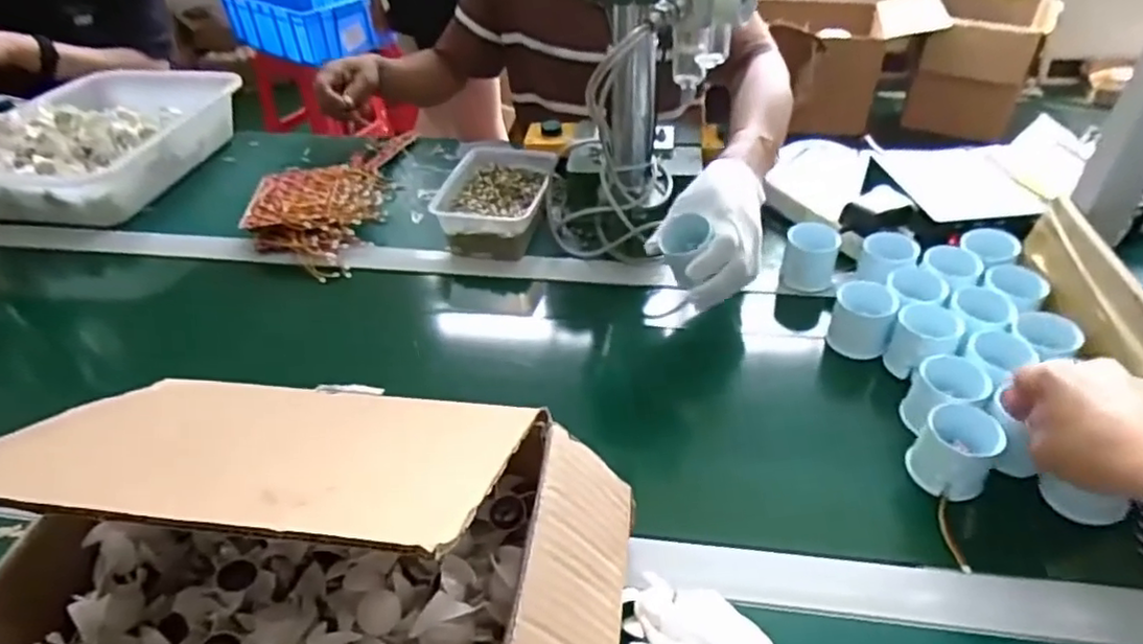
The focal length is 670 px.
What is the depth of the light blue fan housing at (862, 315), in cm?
63.6
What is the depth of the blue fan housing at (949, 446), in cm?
50.7
